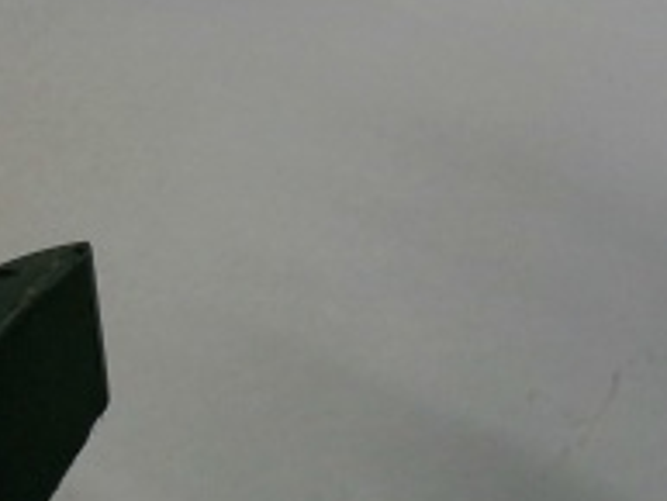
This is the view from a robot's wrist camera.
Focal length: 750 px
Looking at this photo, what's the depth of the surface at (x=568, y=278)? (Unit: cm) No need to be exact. 16 cm from the camera.
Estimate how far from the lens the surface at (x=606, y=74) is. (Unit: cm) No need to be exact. Looks like 19 cm.
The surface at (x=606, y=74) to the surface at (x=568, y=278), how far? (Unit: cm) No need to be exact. It comes to 7 cm.
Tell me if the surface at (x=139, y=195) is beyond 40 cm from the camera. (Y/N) N.
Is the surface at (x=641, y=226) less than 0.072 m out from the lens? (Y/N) N.
